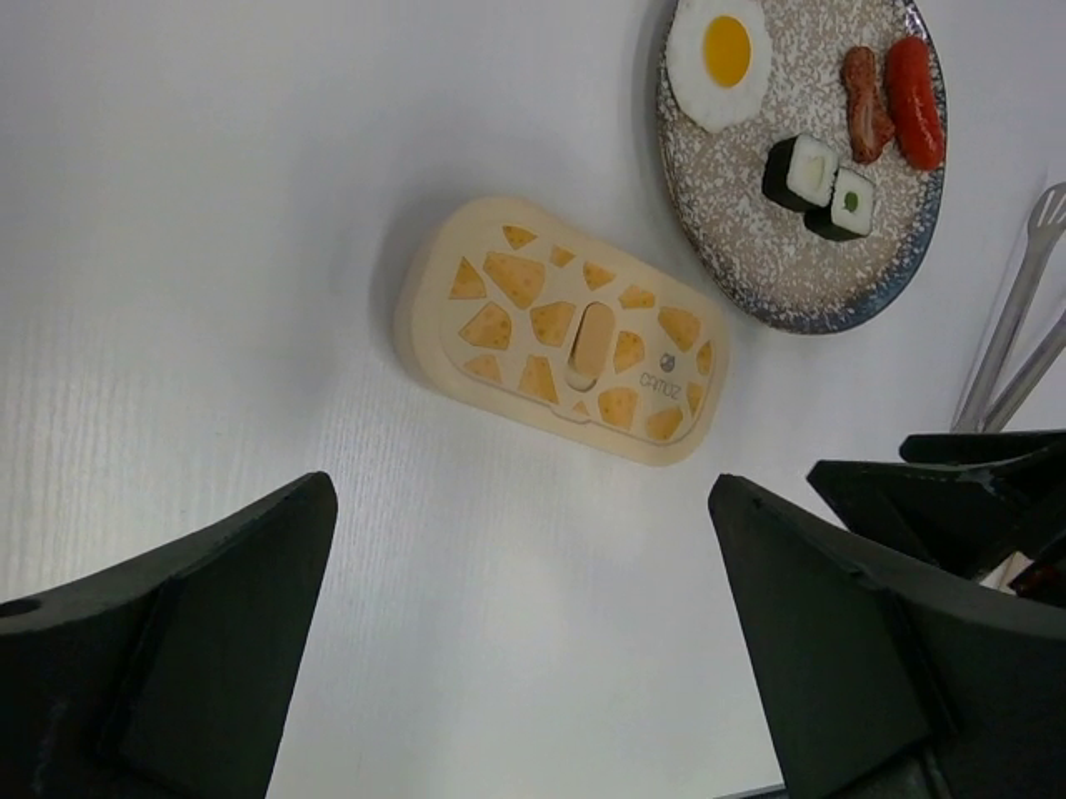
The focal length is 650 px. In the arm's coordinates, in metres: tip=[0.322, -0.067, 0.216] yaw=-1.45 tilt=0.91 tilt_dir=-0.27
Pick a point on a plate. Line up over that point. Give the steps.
Plate: at (783, 317)
Going straight down, the gripper lands at: (351, 423)
Error right in the picture ≈ 0.281 m
Error up in the picture ≈ 0.069 m
Picture right, in the arm's axes = (cos(yaw), sin(yaw)) = (cos(-1.45), sin(-1.45)) = (0.121, -0.993)
Picture up, in the arm's axes = (-sin(yaw), cos(yaw)) = (0.993, 0.121)
Move = error right × picture right + error up × picture up = 0.281 × (0.121, -0.993) + 0.069 × (0.993, 0.121) = (0.103, -0.271) m
Target = tip + move = (0.322, -0.067) + (0.103, -0.271) = (0.425, -0.338) m
Length of the move = √(0.103² + (-0.271)²) = 0.290 m
Lined up already (within 0.02 m)? 0.290 ≥ 0.02, so no
